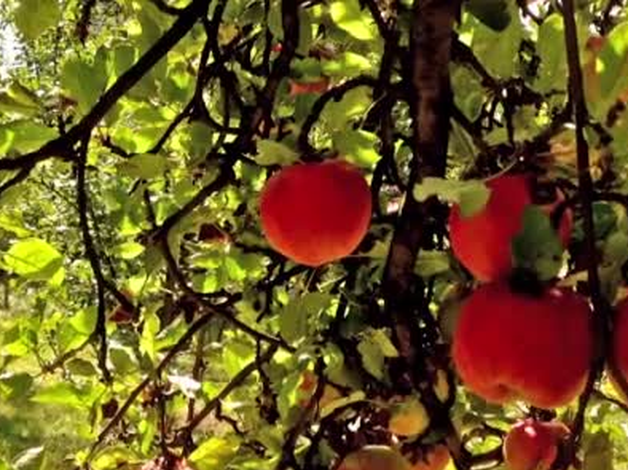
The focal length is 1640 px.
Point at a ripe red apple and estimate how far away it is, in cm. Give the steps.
Location: (523, 344)
Edge pixels: (455, 338), (590, 352)
Span in pixels = sqrt((590 - 455)^2 + (352 - 338)^2) = 136 px
Physical span ≈ 7.5 cm
Depth = focal length * physical span / span in pixels = 1640 * 7.5 / 136 = 90.4 cm
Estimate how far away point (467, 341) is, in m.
0.930
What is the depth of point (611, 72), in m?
0.838
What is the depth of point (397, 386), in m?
1.182
